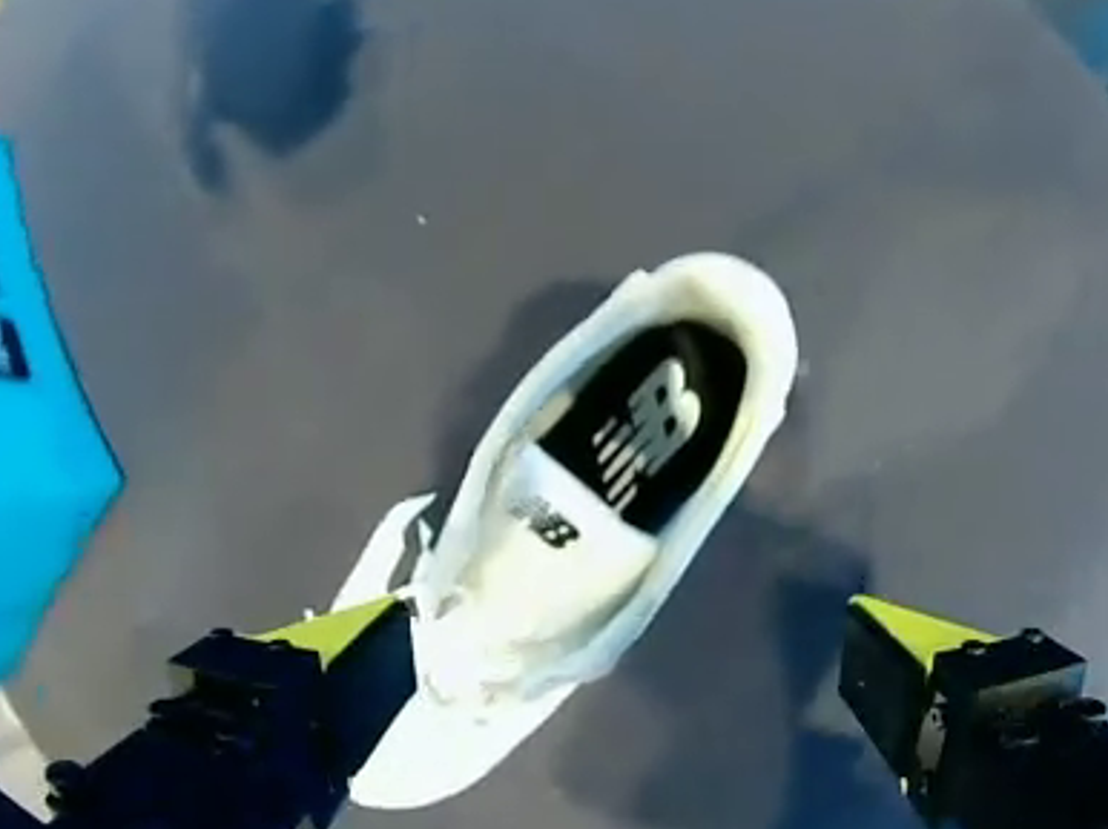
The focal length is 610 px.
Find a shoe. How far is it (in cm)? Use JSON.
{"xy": [566, 555], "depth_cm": 17.8}
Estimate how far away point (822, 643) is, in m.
0.268
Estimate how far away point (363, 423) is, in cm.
27.2
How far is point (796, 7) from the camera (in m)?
0.288
